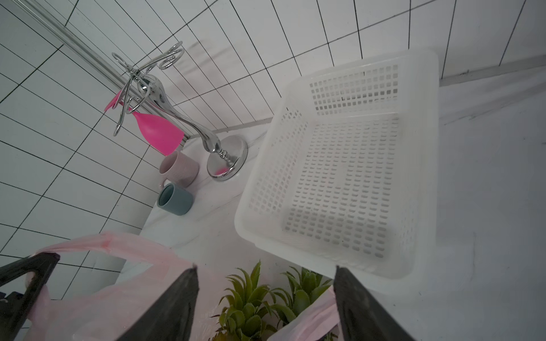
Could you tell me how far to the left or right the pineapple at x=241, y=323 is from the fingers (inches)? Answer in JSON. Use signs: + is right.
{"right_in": -1.3}

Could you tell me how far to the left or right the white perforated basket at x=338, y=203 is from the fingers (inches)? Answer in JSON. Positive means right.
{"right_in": 5.3}

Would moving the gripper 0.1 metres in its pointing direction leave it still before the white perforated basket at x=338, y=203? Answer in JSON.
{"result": true}

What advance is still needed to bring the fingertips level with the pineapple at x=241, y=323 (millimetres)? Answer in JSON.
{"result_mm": 87}

